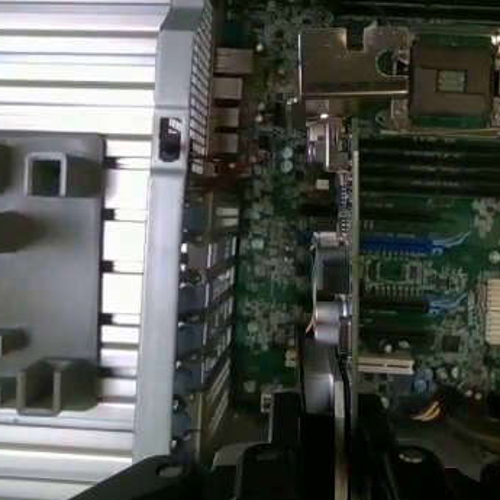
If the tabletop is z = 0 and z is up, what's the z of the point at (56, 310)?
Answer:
It's 0.0 centimetres up.
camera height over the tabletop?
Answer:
It's 41.1 centimetres up.
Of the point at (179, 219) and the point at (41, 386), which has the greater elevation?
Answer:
It's the point at (179, 219).
